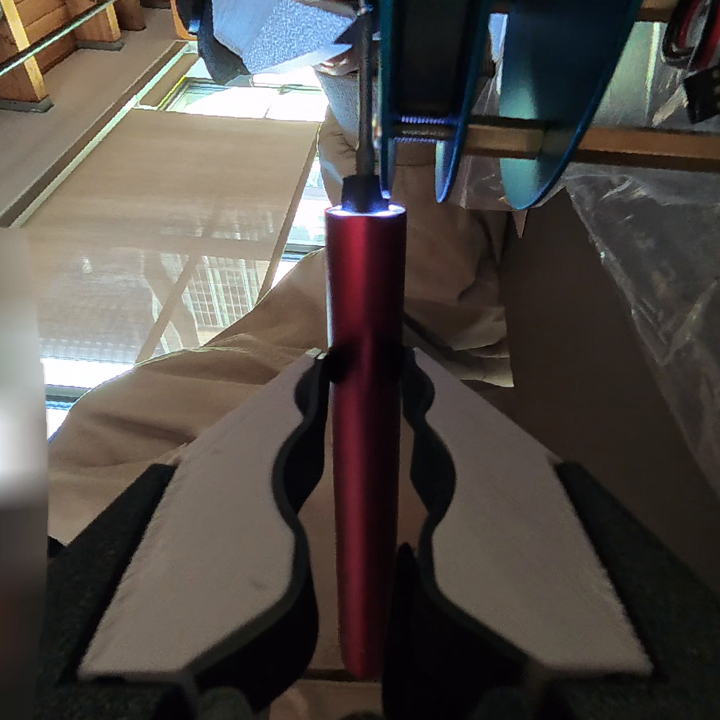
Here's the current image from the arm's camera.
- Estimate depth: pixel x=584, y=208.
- The depth is 21.7 cm.
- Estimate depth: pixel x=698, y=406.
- The depth is 12.1 cm.
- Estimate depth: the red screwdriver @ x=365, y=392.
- The depth is 14.3 cm.
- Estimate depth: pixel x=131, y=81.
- The depth is 412.9 cm.
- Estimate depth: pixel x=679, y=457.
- The depth is 12.9 cm.
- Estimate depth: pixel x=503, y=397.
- The depth is 32.3 cm.
